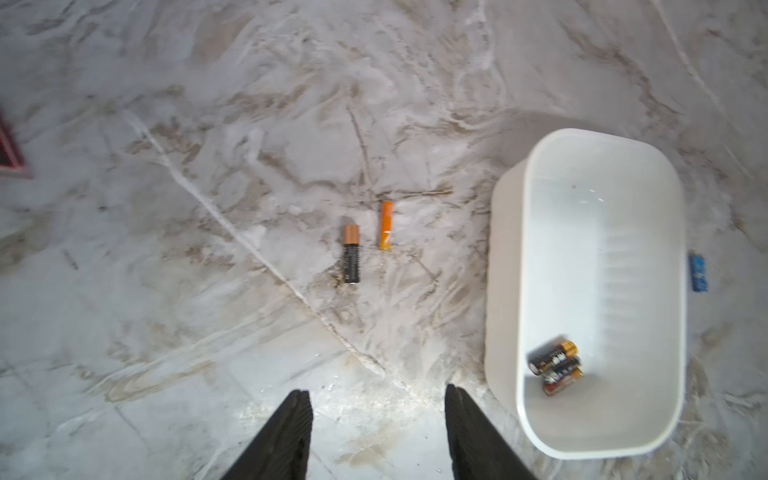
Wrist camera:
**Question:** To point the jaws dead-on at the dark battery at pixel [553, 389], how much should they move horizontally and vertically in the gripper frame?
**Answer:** right: 174 mm, down: 150 mm

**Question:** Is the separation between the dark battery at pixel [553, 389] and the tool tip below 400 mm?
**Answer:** yes

